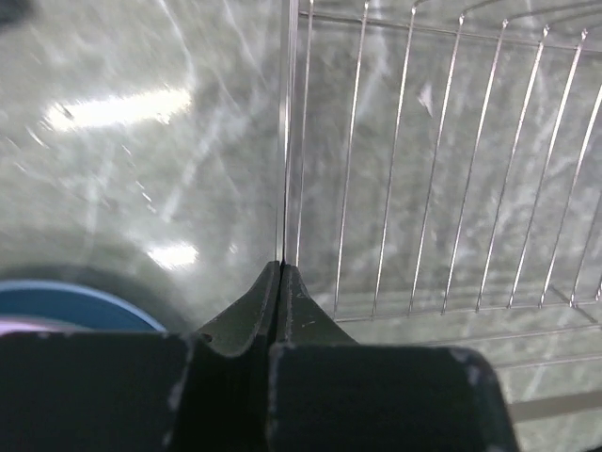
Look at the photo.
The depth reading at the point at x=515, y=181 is 29.2 centimetres.
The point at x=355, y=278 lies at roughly 28.7 centimetres from the camera.
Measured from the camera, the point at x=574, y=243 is 32.5 centimetres away.
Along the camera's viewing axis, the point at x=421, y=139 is 26.4 centimetres out.
